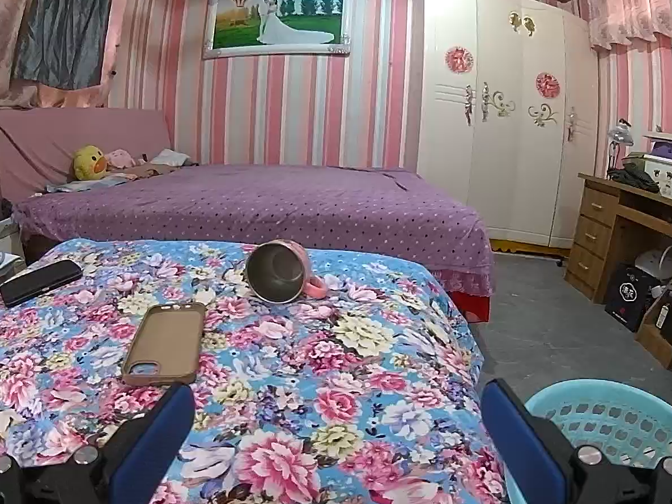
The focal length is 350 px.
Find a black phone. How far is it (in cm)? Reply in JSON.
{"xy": [37, 282], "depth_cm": 40.2}
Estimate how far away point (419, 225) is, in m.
1.09
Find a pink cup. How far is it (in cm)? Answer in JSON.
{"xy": [279, 271], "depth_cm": 43.5}
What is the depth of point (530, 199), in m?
2.34
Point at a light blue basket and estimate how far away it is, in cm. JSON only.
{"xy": [569, 404], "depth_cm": 27.7}
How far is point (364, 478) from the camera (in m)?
0.20
